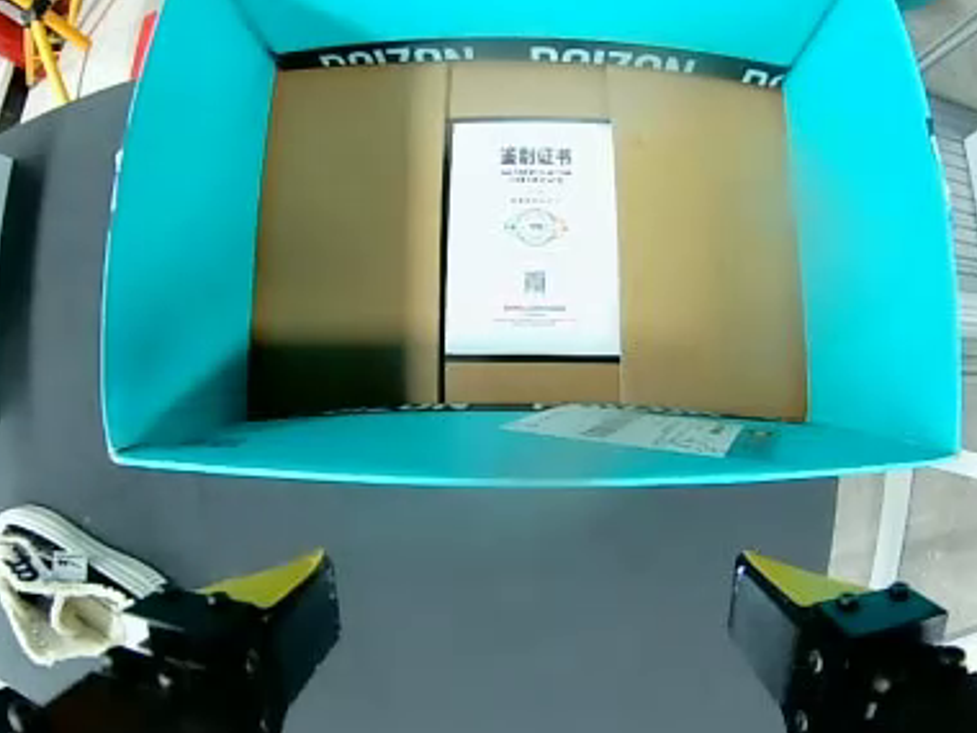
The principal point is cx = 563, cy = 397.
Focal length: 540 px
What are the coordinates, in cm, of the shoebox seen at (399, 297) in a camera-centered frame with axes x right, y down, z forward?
[-9.3, -5.2, 34.6]
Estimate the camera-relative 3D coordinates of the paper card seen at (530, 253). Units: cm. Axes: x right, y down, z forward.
[-0.7, -8.0, 34.7]
